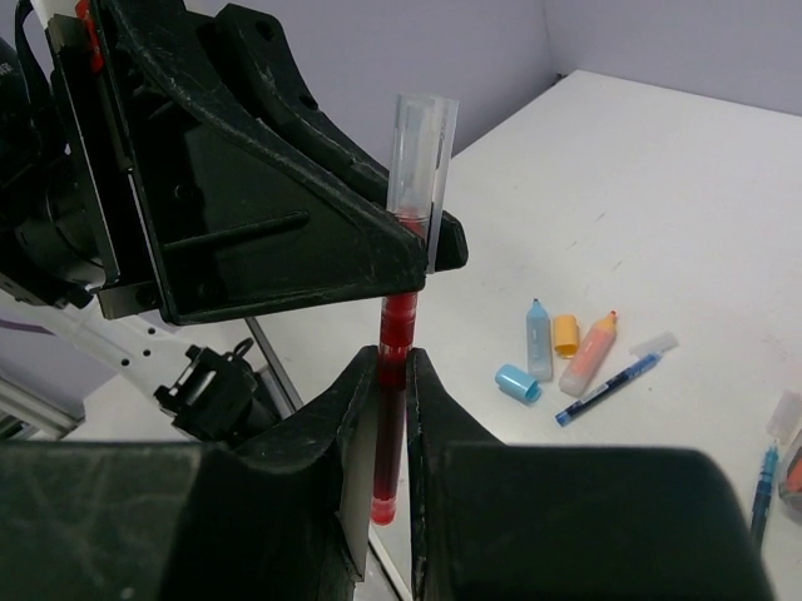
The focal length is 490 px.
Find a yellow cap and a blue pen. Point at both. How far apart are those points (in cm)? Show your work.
Yellow cap: at (567, 332), depth ≈ 50.4 cm
Blue pen: at (642, 366), depth ≈ 46.5 cm
Gap across the image ≈ 6.7 cm
Depth gap = 50.4 - 46.5 = 3.9 cm
Total distance = √(gap across the image² + depth gap²) = √(6.7² + 3.9²) = 7.8 cm
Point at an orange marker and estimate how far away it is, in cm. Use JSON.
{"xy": [594, 347], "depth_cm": 48.6}
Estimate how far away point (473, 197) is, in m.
0.732
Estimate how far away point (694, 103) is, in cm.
68.9
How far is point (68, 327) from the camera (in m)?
0.428
